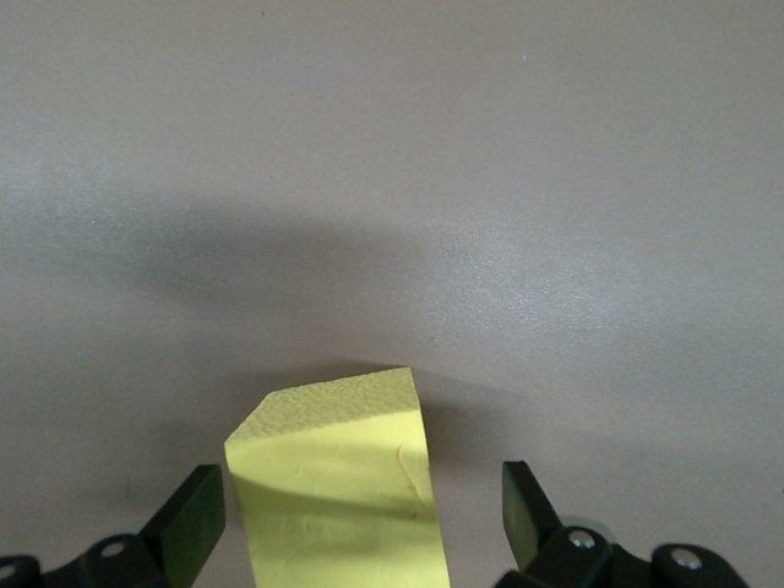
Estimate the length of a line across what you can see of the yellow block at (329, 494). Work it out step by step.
Physical size ≈ 5.7 cm
Edges: (240, 511), (429, 476)
Size in pixels = sqrt((429 - 240)^2 + (511 - 476)^2) = 192 px
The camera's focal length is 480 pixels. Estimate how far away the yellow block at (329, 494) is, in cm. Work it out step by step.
Depth = focal length * physical size / size in pixels = 480 * 5.7 / 192 = 14.2 cm
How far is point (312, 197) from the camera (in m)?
0.196
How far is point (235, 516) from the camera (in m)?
0.201
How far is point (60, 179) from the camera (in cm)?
19.3
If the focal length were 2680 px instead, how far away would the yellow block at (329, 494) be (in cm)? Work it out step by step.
Depth = focal length * physical size / size in pixels = 2680 * 5.7 / 192 = 79.6 cm
